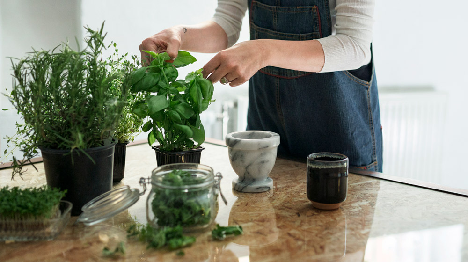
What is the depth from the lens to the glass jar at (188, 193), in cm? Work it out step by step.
Opposite edges: (146, 201), (227, 201)
Actual size across the line of sight ≈ 14.4 cm
Size in the image = 227 - 146 = 81 px
Focal length ≈ 380 px
Distance = focal length × actual size / size in the image = 380 × 14.4 / 81 = 67.6 cm
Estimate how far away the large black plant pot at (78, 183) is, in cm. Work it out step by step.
Opposite edges: (45, 179), (113, 179)
Actual size across the line of sight ≈ 13.0 cm
Size in the image = 113 - 45 = 68 px
Distance = focal length × actual size / size in the image = 380 × 13.0 / 68 = 72.6 cm
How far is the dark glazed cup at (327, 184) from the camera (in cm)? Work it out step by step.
Opposite edges: (327, 152), (327, 209)
Actual size across the line of sight ≈ 11.9 cm
Size in the image = 209 - 152 = 57 px
Distance = focal length × actual size / size in the image = 380 × 11.9 / 57 = 79.3 cm
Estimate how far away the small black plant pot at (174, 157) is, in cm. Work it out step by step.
Opposite edges: (151, 147), (204, 148)
Actual size across the line of sight ≈ 12.6 cm
Size in the image = √((204 - 151)² + (148 - 147)²) = 53 px
Distance = focal length × actual size / size in the image = 380 × 12.6 / 53 = 90.3 cm
